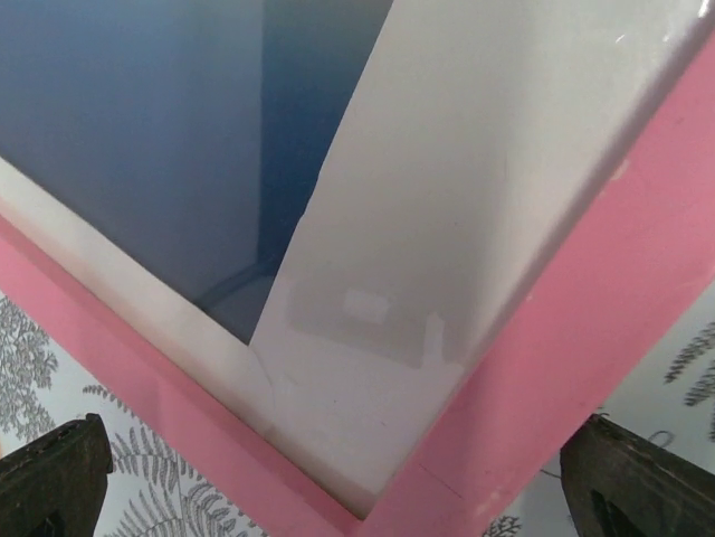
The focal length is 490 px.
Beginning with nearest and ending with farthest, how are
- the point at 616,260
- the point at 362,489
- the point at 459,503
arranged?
the point at 616,260 → the point at 459,503 → the point at 362,489

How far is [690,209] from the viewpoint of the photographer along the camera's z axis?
0.077 meters

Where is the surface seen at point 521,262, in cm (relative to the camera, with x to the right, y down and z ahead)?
(3.3, -0.1, 10.0)

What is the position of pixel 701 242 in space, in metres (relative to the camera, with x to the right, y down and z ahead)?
(0.052, -0.004, 0.077)

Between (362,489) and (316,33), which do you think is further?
(362,489)

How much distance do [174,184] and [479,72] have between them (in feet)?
0.282

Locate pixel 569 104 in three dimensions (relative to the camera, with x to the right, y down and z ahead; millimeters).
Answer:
(38, -30, 90)

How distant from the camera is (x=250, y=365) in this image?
0.137 metres

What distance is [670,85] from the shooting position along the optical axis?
81 millimetres

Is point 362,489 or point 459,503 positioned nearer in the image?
point 459,503

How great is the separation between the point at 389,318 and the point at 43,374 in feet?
0.525

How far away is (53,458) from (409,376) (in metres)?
0.075

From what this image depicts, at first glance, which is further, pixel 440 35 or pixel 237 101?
pixel 237 101

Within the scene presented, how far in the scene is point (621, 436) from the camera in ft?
0.262

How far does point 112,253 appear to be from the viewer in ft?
0.495

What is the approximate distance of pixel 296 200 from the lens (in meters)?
0.120

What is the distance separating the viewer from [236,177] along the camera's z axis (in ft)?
0.411

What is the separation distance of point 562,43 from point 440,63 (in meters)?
0.023

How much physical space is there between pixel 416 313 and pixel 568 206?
0.039 meters

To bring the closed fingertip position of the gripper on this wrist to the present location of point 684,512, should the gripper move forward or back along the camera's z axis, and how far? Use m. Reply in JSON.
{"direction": "back", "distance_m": 0.030}

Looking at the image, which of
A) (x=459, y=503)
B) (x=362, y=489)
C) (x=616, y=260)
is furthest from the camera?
(x=362, y=489)

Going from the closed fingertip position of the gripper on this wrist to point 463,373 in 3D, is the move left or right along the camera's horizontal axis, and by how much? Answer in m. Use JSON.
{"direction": "right", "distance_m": 0.029}

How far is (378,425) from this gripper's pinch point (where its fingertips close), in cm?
3.1

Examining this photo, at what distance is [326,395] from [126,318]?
0.075m

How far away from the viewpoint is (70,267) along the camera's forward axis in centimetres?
16.2

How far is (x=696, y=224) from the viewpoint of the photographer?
7.7 centimetres

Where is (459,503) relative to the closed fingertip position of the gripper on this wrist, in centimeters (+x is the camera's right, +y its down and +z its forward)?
(2.7, 1.7, 1.2)
